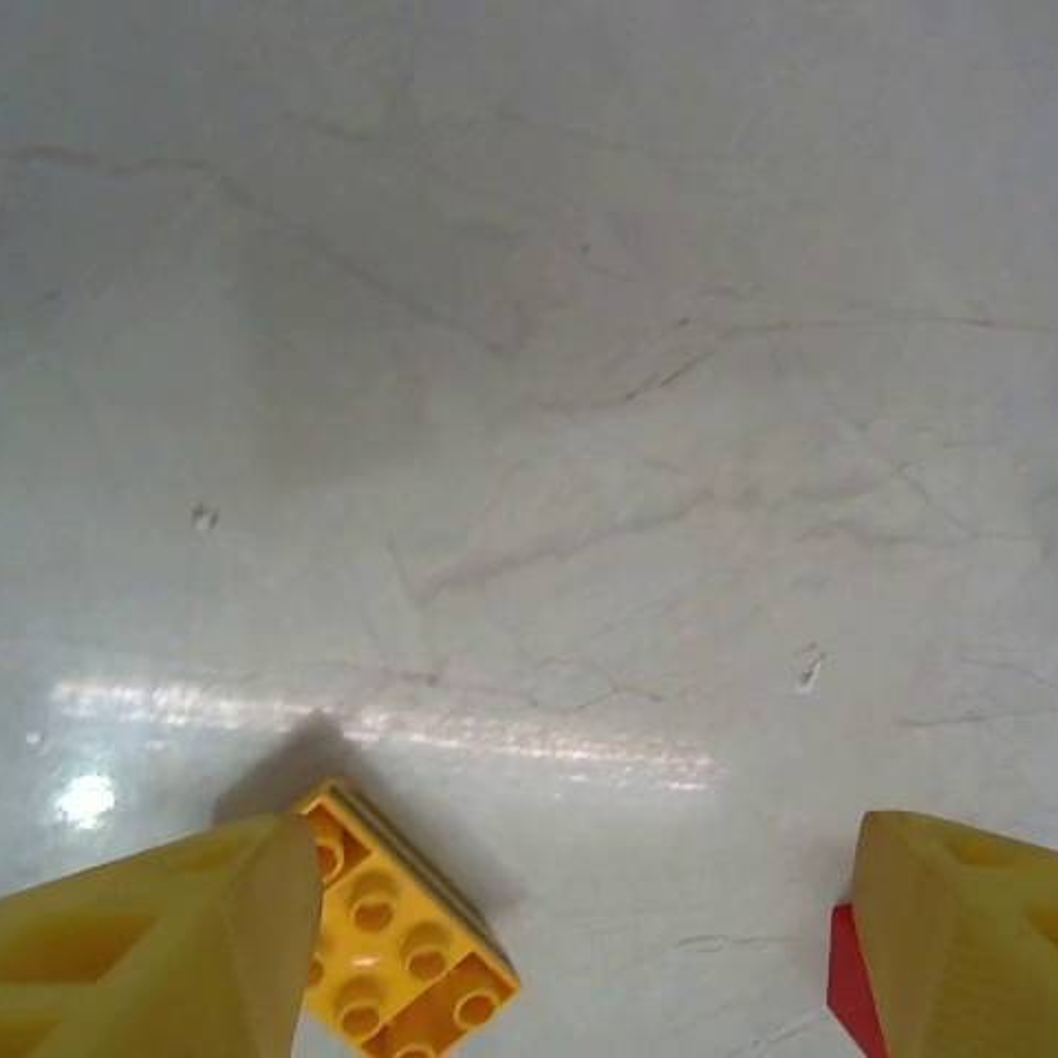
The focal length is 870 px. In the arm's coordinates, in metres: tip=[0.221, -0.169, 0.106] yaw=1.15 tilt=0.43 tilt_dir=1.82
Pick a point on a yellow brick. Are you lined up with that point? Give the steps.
Yellow brick: at (404, 951)
Going straight down, the gripper lands at: (431, 629)
Gap right in the image ≈ -0.011 m
Gap up in the image ≈ -0.059 m
Image right, in the arm's axes = (cos(yaw), sin(yaw)) = (cos(1.15), sin(1.15)) = (0.408, 0.913)
Image up, in the arm's axes = (-sin(yaw), cos(yaw)) = (-0.913, 0.408)
Move = gap right × image right + gap up × image up = -0.011 × (0.408, 0.913) + (-0.059) × (-0.913, 0.408) = (0.049, -0.034) m
Target = tip + move = (0.221, -0.169) + (0.049, -0.034) = (0.270, -0.203) m
Distance to move = √(0.049² + (-0.034)²) = 0.060 m
Lined up (within 0.02 m)? 0.060 ≥ 0.02, so no
